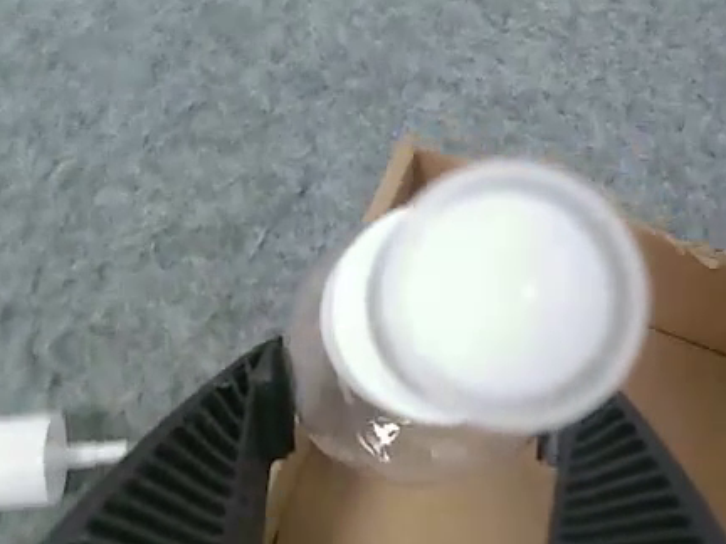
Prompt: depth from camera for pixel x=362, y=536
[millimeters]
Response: Roughly 217 millimeters from the viewpoint.

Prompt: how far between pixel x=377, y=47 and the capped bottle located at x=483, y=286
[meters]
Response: That's roughly 0.236 meters.

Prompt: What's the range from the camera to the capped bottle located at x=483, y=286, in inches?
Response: That's 2.6 inches.

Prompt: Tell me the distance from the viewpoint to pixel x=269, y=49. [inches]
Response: It's roughly 11.1 inches from the lens.

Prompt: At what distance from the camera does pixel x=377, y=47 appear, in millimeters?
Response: Looks like 286 millimeters.

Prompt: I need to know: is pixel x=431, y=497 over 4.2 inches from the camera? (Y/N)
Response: Y

